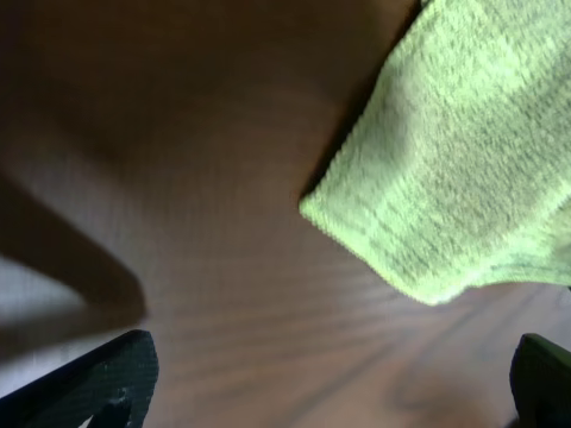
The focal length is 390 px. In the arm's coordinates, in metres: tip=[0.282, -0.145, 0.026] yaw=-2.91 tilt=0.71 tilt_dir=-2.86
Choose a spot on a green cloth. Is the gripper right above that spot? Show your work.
Green cloth: pixel (489, 182)
Going straight down, the gripper lands at: (247, 282)
Gap right in the picture ~ 0.092 m
Gap up in the picture ~ 0.020 m
Picture right, in the arm's axes = (cos(yaw), sin(yaw)) = (cos(-2.91), sin(-2.91)) = (-0.973, -0.230)
Picture up, in the arm's axes = (-sin(yaw), cos(yaw)) = (0.230, -0.973)
Move = gap right * picture right + gap up * picture up = 0.092 * (-0.973, -0.230) + 0.020 * (0.230, -0.973) = (-0.085, -0.041) m
Goal = tip + move = (0.282, -0.145) + (-0.085, -0.041) = (0.197, -0.186) m
Length of the move = sqrt((-0.085)**2 + (-0.041)**2) = 0.094 m
Lined up (within 0.02 m)? 0.094 >= 0.02, so no
